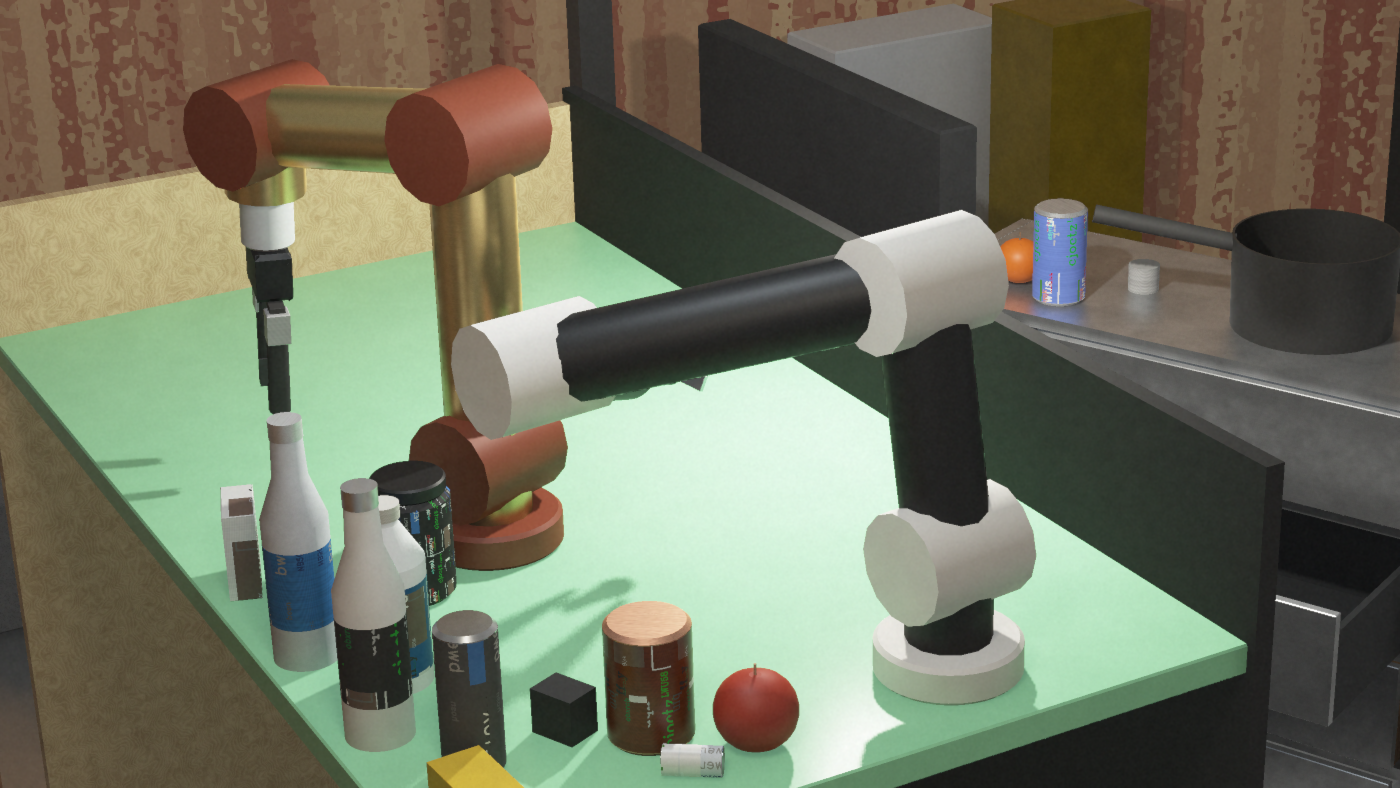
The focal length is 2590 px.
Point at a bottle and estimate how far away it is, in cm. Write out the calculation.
Location: (296, 554)
Endpoints: (283, 412), (308, 670)
Size in the image = sqrt((308 - 283)**2 + (670 - 412)**2) = 259 px
Physical size ~ 23.7 cm
Depth = focal length * physical size / size in the image = 2590 * 23.7 / 259 = 237.0 cm
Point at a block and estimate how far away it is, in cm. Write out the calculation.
Location: (564, 709)
Endpoints: (562, 675), (565, 744)
Size in the image = sqrt((565 - 562)**2 + (744 - 675)**2) = 69 px
Physical size ~ 5.8 cm
Depth = focal length * physical size / size in the image = 2590 * 5.8 / 69 = 217.7 cm
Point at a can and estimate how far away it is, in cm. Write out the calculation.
Location: (469, 683)
Endpoints: (463, 610), (472, 746)
Size in the image = sqrt((472 - 463)**2 + (746 - 610)**2) = 136 px
Physical size ~ 11.0 cm
Depth = focal length * physical size / size in the image = 2590 * 11.0 / 136 = 209.5 cm
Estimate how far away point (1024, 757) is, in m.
2.665
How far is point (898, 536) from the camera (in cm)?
217.6
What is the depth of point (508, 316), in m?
2.197
